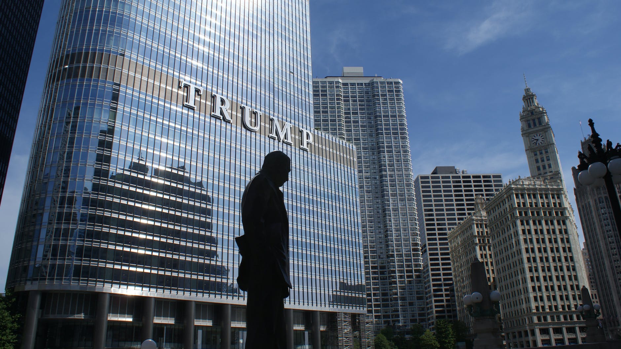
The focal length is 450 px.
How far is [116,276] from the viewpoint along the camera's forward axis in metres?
54.3

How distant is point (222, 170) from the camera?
70500 mm

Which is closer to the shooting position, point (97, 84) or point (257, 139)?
point (97, 84)

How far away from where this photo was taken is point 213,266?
64125 mm

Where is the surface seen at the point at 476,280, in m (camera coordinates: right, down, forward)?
(11.57, 7.41, 31.44)

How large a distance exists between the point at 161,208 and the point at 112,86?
59.6ft

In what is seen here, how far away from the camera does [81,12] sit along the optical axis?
215ft

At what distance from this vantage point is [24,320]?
5062 centimetres

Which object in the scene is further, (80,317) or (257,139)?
(257,139)

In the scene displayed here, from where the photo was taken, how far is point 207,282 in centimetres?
6269

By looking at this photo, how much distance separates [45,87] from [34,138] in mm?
7796

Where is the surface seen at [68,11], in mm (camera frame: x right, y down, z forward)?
(-35949, -24277, 66938)

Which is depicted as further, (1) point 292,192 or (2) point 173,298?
(1) point 292,192

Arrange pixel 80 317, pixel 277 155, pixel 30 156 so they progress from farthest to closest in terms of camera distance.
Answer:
pixel 30 156 → pixel 80 317 → pixel 277 155

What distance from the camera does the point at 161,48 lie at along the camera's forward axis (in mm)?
69562

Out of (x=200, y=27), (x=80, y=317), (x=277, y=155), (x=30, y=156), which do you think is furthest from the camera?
(x=200, y=27)

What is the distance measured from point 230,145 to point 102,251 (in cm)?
2672

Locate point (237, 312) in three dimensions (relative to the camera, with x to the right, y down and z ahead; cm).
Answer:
(-1082, 2060, 6712)

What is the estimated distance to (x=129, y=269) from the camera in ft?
183

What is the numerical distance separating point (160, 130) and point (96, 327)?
89.9ft

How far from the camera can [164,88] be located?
67500 mm

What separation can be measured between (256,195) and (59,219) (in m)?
52.1

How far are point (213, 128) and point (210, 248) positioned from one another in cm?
1931
